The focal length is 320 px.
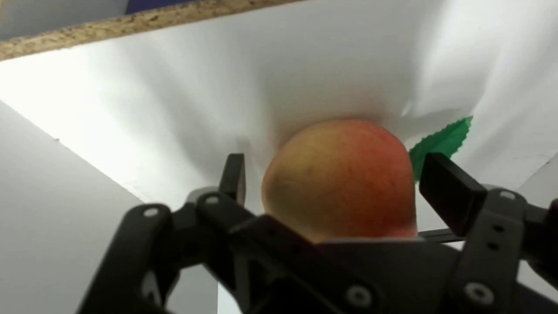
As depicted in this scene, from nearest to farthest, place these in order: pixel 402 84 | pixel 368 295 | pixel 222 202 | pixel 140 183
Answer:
1. pixel 368 295
2. pixel 222 202
3. pixel 402 84
4. pixel 140 183

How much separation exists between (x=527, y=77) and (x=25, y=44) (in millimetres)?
233

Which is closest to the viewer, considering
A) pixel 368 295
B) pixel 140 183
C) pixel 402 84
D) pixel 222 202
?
pixel 368 295

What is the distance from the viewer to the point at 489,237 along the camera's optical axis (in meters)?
0.09

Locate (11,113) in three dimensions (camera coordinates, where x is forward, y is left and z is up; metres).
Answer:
(0.154, 0.129, 0.022)

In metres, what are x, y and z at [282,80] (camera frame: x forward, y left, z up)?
(0.152, -0.001, 0.037)

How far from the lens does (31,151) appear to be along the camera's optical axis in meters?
0.16

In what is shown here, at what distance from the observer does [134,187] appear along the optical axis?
8.76 inches

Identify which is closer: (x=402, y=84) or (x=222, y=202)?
(x=222, y=202)

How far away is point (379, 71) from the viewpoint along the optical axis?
151 mm

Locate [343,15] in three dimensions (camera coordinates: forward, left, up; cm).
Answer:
(12.7, -2.5, 5.7)

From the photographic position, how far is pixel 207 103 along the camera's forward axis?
0.531 feet

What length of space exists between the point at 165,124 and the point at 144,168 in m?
0.05

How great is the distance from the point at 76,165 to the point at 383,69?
0.18 m

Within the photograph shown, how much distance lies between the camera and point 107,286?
7.7 centimetres

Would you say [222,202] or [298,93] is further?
[298,93]

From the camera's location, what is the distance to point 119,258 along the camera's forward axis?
8.6 cm

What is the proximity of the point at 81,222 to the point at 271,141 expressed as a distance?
0.389ft

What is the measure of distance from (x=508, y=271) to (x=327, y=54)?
104mm

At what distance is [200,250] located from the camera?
0.367 feet

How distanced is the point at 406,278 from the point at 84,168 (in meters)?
0.19

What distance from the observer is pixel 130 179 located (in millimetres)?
215

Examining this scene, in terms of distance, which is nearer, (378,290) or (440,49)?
(378,290)
